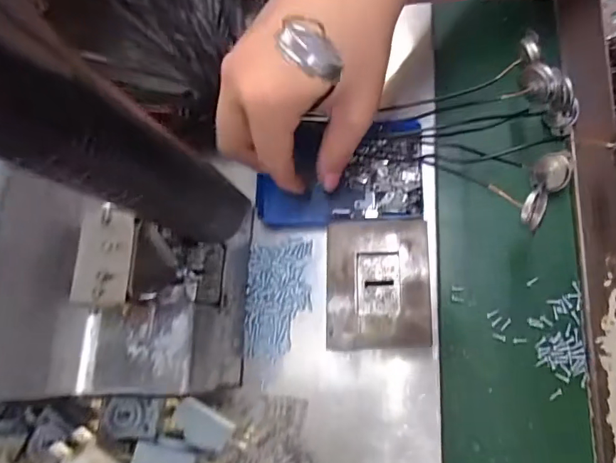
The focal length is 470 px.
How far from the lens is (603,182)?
1.000ft

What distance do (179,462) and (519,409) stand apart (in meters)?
0.214

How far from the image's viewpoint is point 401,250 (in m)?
0.290

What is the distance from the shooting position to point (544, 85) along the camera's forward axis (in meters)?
0.279

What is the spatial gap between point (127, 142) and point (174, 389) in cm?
13.2

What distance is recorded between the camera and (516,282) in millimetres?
313

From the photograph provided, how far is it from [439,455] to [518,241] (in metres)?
0.154

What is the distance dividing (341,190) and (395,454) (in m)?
0.176

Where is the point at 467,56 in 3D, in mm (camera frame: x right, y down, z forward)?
(140, -151, 390)

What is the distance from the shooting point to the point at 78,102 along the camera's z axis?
15.1cm

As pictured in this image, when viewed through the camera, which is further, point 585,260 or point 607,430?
point 585,260

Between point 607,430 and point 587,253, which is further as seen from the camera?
point 587,253

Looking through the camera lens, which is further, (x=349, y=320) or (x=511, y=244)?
(x=511, y=244)

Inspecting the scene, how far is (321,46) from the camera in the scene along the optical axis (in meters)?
0.166

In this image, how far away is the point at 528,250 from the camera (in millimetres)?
316

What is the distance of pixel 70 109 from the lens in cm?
15.0

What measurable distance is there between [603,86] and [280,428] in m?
0.381

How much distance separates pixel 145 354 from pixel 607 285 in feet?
0.958

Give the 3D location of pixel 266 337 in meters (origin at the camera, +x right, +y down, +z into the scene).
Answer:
(-0.024, 0.070, 0.321)

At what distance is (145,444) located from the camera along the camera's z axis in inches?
11.70

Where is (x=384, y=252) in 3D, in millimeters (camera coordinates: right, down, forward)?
(51, 14, 296)
